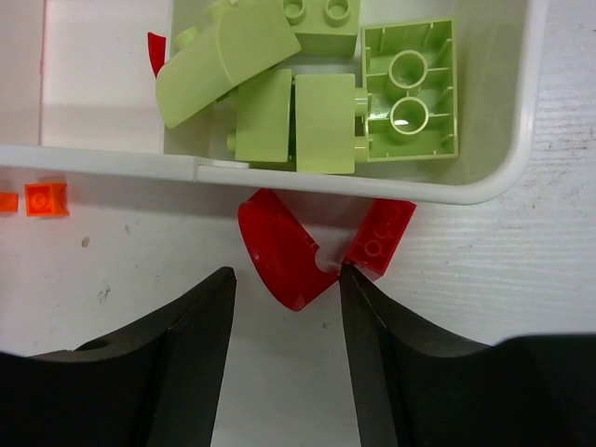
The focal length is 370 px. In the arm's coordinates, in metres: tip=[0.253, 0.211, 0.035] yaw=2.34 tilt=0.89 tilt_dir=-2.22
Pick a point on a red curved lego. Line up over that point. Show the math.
Red curved lego: at (282, 250)
Spot straight below the gripper: (286, 273)
Offset right in the image ≈ -0.002 m
Offset up in the image ≈ 0.009 m
Image right, in the arm's axes = (cos(yaw), sin(yaw)) = (cos(2.34), sin(2.34)) = (-0.696, 0.718)
Image up, in the arm's axes = (-sin(yaw), cos(yaw)) = (-0.718, -0.696)
Move = offset right × image right + offset up × image up = -0.002 × (-0.696, 0.718) + 0.009 × (-0.718, -0.696) = (-0.005, -0.008) m
New position = tip + move = (0.253, 0.211) + (-0.005, -0.008) = (0.248, 0.203) m
Length of the move = √((-0.005)² + (-0.008)²) = 0.009 m
Already lined up (within 0.02 m)? 0.009 < 0.02, so yes
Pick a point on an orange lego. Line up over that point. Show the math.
Orange lego: at (47, 197)
Spot straight below the gripper: (286, 273)
Offset right in the image ≈ -0.119 m
Offset up in the image ≈ 0.035 m
Image right, in the arm's axes = (cos(yaw), sin(yaw)) = (cos(2.34), sin(2.34)) = (-0.696, 0.718)
Image up, in the arm's axes = (-sin(yaw), cos(yaw)) = (-0.718, -0.696)
Move = offset right × image right + offset up × image up = -0.119 × (-0.696, 0.718) + 0.035 × (-0.718, -0.696) = (0.058, -0.110) m
New position = tip + move = (0.253, 0.211) + (0.058, -0.110) = (0.311, 0.101) m
Length of the move = √(0.058² + (-0.110)²) = 0.124 m
Already lined up (within 0.02 m)? 0.124 ≥ 0.02, so no
